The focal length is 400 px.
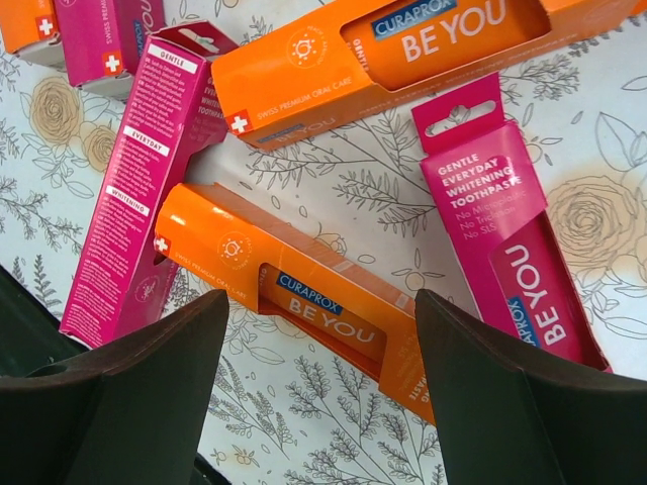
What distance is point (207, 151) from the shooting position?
211 millimetres

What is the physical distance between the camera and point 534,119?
0.167 metres

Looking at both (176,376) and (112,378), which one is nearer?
(112,378)

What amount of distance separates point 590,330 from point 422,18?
0.453 ft

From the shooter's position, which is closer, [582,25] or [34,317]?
[582,25]

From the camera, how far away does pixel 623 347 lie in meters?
0.170

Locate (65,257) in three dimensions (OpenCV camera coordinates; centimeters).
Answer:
(-16.3, 0.6, 24.8)

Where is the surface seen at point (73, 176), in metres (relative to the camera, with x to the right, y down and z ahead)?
(-0.152, -0.043, 0.238)

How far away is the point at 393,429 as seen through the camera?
20.4 cm

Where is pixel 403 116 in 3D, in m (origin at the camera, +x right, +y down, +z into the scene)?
(0.037, -0.060, 0.182)

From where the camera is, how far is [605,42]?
157 mm

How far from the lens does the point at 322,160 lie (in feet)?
0.638

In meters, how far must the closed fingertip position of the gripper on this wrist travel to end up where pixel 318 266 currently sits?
0.020

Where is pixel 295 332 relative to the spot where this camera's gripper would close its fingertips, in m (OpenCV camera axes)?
(-0.014, 0.027, 0.062)

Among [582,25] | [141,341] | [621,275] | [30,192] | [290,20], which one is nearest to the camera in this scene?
[141,341]

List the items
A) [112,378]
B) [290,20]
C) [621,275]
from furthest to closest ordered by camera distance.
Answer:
1. [290,20]
2. [621,275]
3. [112,378]

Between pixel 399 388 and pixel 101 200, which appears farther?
pixel 101 200

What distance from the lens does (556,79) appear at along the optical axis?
6.41 inches

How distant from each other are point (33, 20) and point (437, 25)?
187 millimetres

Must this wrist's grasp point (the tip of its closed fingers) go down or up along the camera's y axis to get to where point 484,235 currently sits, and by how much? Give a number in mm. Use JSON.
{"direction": "up", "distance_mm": 23}

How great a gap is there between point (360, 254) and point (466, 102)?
0.082m

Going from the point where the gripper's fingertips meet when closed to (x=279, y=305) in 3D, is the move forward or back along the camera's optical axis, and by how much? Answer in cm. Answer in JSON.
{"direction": "forward", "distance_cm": 3.6}

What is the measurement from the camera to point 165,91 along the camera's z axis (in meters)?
0.172

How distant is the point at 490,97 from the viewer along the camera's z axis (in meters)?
0.161

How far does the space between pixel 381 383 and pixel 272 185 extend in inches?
4.29

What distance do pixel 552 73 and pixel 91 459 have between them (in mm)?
197
